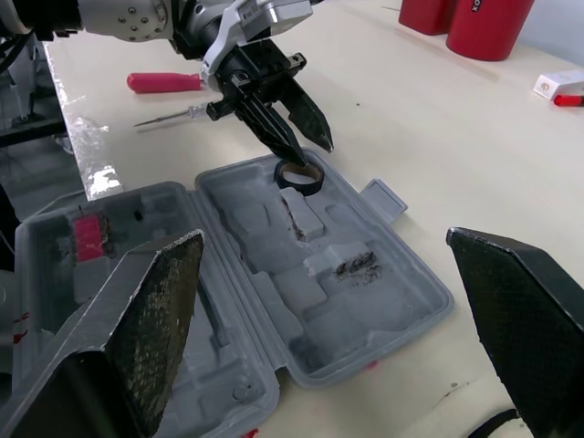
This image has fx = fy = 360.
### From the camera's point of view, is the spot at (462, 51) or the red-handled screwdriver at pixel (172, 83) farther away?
The spot at (462, 51) is deeper.

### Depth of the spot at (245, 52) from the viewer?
The camera is 26.7 centimetres from the spot at (245, 52).

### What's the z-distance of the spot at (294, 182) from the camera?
It's roughly 30.3 centimetres from the lens.

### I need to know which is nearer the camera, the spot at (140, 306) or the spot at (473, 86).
The closer one is the spot at (140, 306).

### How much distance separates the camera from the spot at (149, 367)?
The camera is 6.6 centimetres from the spot at (149, 367).

